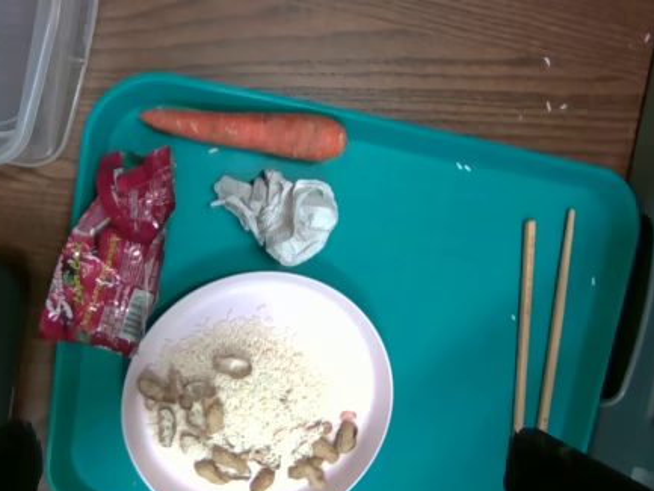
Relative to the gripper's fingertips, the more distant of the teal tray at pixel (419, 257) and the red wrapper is the teal tray.
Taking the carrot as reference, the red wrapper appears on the left side in the photo.
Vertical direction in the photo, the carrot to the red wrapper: down.
